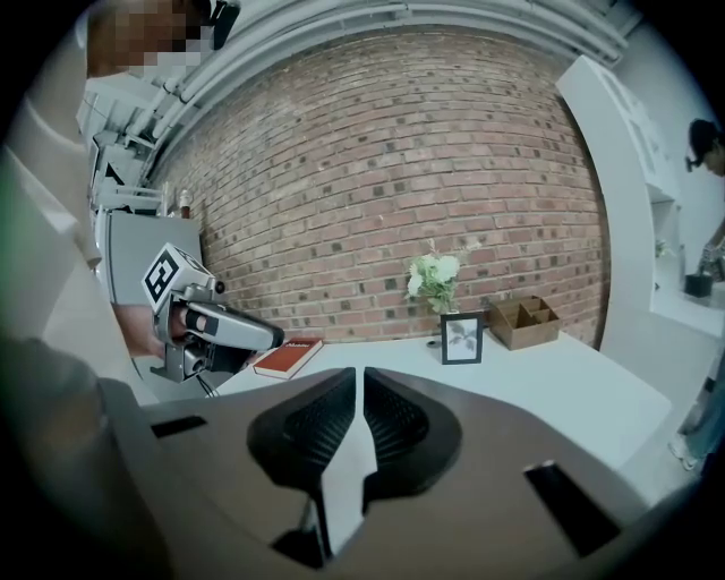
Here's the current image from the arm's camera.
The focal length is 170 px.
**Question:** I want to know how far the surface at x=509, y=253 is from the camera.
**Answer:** About 53.5 centimetres.

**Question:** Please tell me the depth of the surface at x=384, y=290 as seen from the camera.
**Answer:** About 65.1 centimetres.

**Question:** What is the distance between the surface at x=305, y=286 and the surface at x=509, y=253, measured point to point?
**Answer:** About 83.4 centimetres.

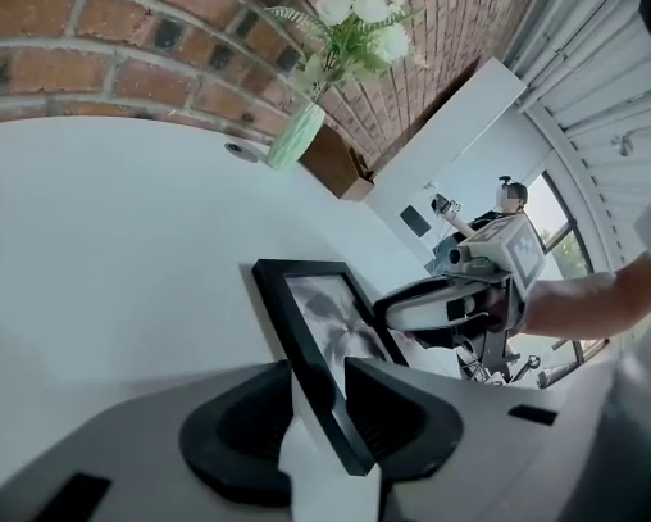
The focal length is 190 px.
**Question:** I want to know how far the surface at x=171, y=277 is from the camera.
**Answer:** About 9.6 centimetres.

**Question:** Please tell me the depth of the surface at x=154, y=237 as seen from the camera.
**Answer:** About 10.1 centimetres.

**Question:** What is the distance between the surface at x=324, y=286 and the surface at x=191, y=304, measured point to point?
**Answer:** About 10.8 centimetres.

